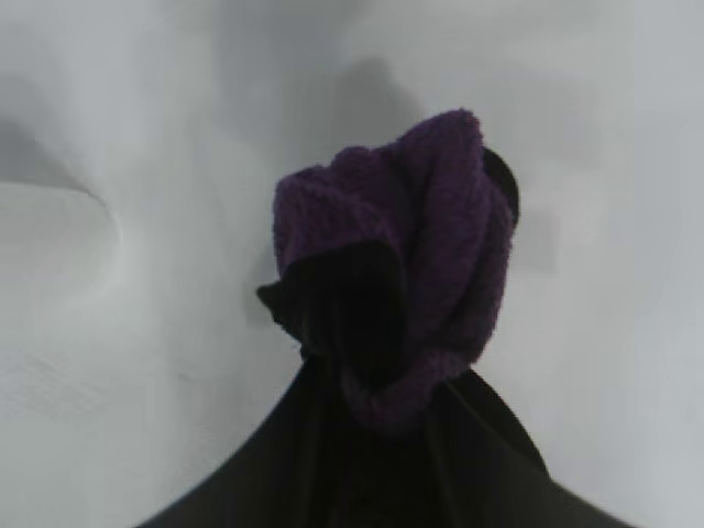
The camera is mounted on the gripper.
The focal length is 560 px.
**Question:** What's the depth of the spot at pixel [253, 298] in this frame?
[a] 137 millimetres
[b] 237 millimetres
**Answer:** b

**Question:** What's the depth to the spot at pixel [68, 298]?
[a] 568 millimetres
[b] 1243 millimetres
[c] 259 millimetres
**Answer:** c

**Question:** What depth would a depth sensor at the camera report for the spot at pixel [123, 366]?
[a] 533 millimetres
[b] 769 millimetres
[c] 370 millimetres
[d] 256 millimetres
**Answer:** d

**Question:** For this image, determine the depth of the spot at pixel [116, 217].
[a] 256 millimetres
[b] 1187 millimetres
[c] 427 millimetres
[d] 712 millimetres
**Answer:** a

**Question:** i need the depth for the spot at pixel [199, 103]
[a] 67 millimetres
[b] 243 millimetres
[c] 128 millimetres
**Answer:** b

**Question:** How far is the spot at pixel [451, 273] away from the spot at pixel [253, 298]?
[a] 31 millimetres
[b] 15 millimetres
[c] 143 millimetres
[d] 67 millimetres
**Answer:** c

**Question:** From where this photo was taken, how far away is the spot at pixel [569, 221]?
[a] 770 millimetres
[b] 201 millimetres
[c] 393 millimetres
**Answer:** b

